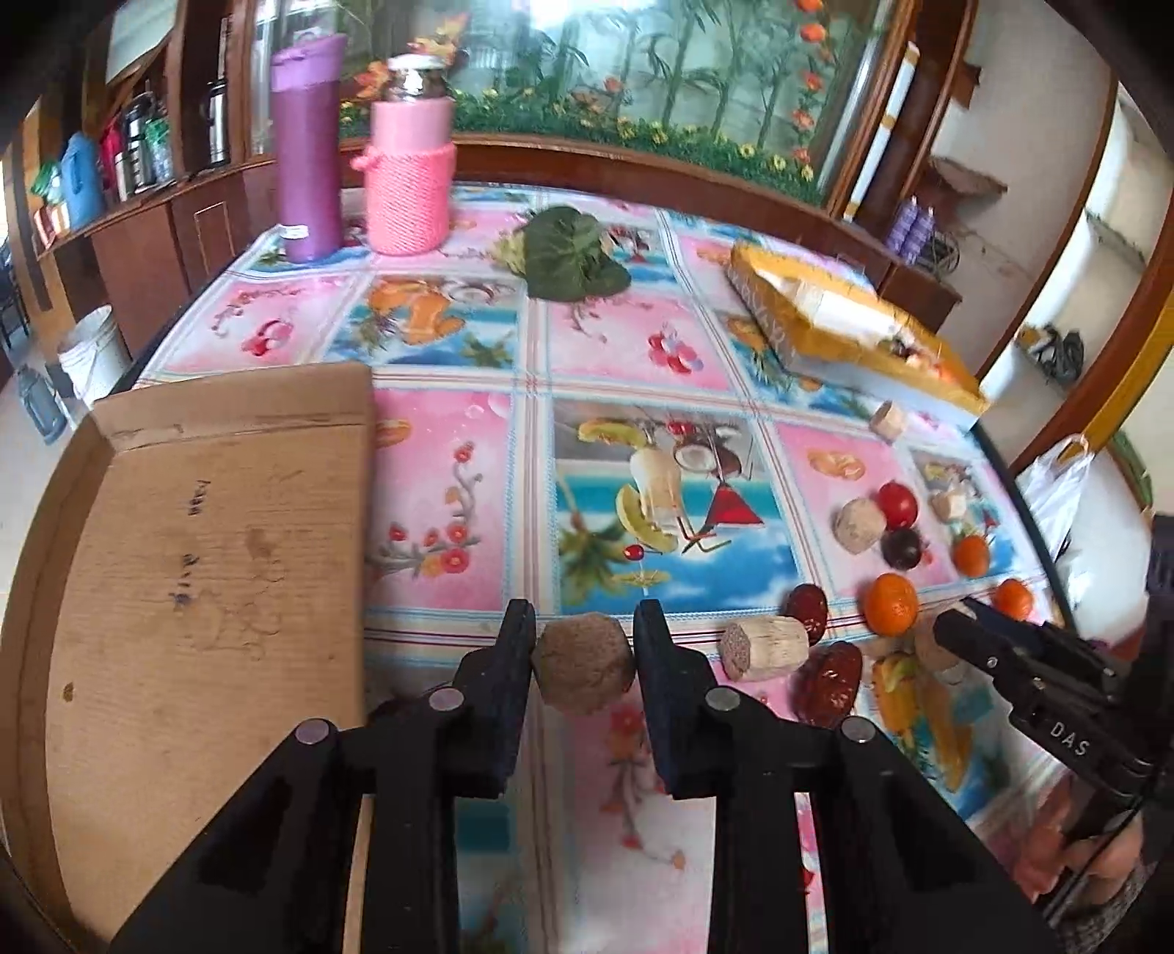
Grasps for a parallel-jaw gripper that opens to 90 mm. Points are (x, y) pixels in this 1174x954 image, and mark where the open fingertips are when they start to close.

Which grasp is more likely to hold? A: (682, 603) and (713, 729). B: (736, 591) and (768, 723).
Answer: B

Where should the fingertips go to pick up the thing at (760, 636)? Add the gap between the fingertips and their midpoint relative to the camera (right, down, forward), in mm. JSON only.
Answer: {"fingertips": [[745, 605], [765, 707]], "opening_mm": 47, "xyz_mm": [72, 68, 172]}

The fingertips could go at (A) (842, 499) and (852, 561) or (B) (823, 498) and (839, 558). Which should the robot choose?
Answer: A

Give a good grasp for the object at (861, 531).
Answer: [[827, 500], [879, 564]]

